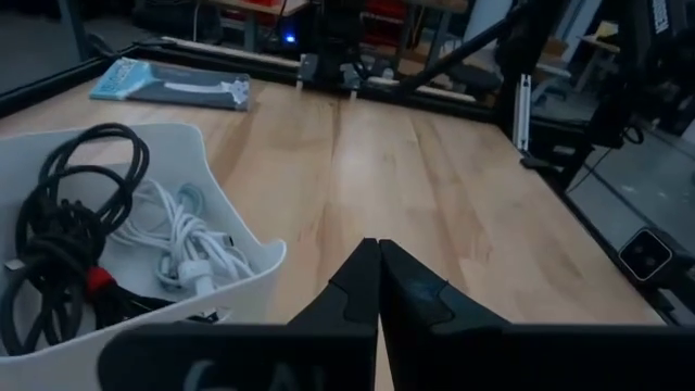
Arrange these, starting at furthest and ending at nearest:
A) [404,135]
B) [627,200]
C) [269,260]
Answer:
1. [627,200]
2. [404,135]
3. [269,260]

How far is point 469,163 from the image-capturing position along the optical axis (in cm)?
56.6

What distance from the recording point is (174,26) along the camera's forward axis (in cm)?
274.1

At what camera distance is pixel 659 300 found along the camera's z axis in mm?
365

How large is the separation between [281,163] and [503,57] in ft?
1.71

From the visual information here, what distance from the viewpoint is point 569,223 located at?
47.0cm

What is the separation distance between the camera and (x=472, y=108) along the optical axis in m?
0.75

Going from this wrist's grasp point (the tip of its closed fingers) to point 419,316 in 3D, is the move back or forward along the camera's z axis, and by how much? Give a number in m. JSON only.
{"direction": "back", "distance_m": 0.045}

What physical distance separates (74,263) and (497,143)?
65.0cm

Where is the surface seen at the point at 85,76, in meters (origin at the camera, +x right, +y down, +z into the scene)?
(-0.412, -0.191, 0.541)

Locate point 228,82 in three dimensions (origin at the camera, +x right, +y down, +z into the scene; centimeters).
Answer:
(-22.2, -21.4, 63.9)

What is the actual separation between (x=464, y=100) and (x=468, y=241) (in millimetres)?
492

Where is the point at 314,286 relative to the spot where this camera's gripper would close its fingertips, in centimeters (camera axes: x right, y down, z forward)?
(-4.0, 5.5, 18.8)

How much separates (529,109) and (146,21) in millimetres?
3200

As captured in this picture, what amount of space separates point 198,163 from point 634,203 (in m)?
3.11

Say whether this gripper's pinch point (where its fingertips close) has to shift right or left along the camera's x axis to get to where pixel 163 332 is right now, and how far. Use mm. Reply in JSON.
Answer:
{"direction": "left", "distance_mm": 28}

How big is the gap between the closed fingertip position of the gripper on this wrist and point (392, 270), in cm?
2.6

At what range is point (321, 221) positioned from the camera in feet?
1.22

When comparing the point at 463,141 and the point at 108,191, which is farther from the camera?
the point at 463,141

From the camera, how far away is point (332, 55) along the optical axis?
0.69 metres

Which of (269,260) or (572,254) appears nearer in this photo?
(269,260)

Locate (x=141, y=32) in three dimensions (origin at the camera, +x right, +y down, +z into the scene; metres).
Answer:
(-1.753, -1.405, 2.927)

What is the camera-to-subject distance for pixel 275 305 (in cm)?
27.4

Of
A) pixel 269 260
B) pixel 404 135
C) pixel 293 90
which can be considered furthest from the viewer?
pixel 293 90

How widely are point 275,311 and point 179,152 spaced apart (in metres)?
0.16

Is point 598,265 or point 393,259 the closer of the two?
point 393,259

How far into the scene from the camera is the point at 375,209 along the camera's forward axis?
1.343 ft
